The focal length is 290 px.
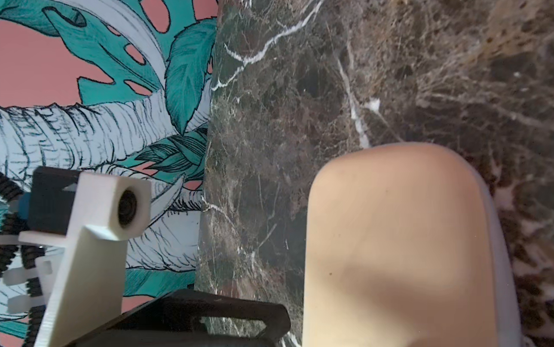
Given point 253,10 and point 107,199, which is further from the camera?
point 253,10

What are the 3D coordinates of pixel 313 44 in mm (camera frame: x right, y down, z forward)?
(28, -85, 216)

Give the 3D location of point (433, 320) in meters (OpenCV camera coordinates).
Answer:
(0.050, 0.044, 0.085)

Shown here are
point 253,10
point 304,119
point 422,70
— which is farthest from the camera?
point 253,10

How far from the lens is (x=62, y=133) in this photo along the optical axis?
0.44 metres

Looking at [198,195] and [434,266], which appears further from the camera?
[198,195]

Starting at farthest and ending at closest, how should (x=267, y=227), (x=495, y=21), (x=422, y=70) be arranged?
1. (x=267, y=227)
2. (x=422, y=70)
3. (x=495, y=21)

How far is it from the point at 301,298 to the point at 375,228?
0.13 m

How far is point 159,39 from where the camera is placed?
1.530 feet

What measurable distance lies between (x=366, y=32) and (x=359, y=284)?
0.13 meters

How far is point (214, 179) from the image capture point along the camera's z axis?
1.437 ft

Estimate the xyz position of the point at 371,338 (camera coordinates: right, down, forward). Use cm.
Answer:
(3.6, 5.7, 10.0)

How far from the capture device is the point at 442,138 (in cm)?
12.2

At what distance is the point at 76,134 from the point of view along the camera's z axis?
1.474 feet

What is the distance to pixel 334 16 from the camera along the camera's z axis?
0.641 ft

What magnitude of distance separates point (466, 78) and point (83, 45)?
0.48m

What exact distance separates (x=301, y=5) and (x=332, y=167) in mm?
154

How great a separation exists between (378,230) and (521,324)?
2.24 inches

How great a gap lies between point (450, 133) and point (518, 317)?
6.9 cm

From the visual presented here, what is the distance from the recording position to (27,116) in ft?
1.39

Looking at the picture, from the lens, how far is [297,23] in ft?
0.78

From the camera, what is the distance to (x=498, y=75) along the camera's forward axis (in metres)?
0.10
